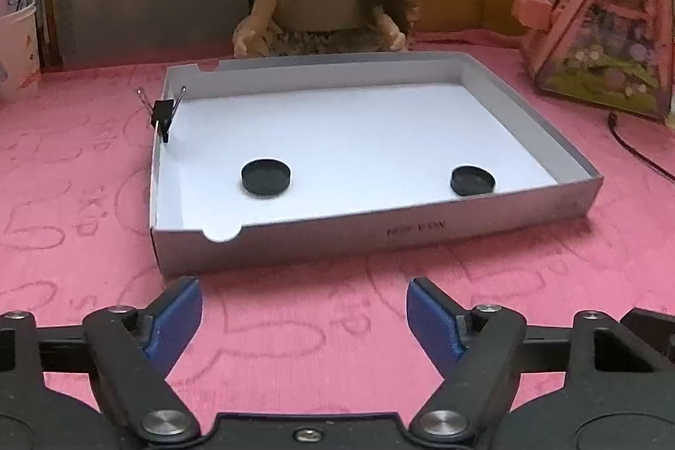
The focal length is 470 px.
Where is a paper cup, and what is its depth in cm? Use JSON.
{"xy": [9, 45], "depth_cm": 40.8}
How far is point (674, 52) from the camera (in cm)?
39.9
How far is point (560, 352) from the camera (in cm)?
8.8
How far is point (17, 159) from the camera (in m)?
0.349
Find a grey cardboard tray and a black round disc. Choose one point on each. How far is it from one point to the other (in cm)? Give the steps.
Grey cardboard tray: at (371, 134), depth ≈ 39.1 cm
Black round disc: at (265, 176), depth ≈ 32.8 cm
Offset in the image plane ≈ 8.9 cm
Depth offset = 39.1 − 32.8 = 6.3 cm
Distance = √(offset in the image plane² + depth offset²) = √(8.9² + 6.3²) = 10.9 cm
